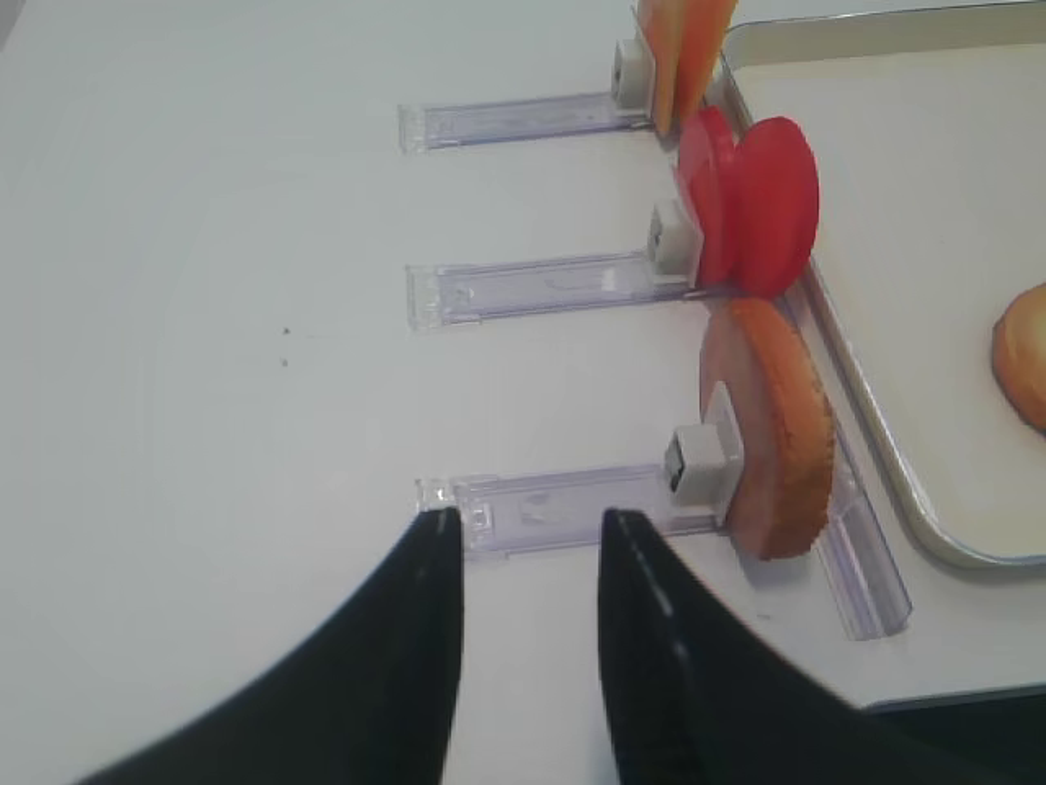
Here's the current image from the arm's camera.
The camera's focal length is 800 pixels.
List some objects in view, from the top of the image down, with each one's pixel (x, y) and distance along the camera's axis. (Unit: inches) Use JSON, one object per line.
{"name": "small white block", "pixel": [633, 74], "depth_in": 18.9}
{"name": "clear plastic rail", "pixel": [424, 128], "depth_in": 19.7}
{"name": "white tray", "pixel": [925, 131], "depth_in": 19.0}
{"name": "red toy tomato slice", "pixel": [708, 156], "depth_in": 14.7}
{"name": "red toy tomato slice", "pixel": [777, 205], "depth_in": 14.1}
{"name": "small white block", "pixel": [674, 241], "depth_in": 15.5}
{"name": "clear plastic rail", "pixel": [438, 296], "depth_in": 16.5}
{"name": "brown round toy patty", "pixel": [782, 406], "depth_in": 10.2}
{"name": "small white block", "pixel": [705, 462], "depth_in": 12.1}
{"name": "clear plastic rail", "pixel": [500, 515], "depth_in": 13.5}

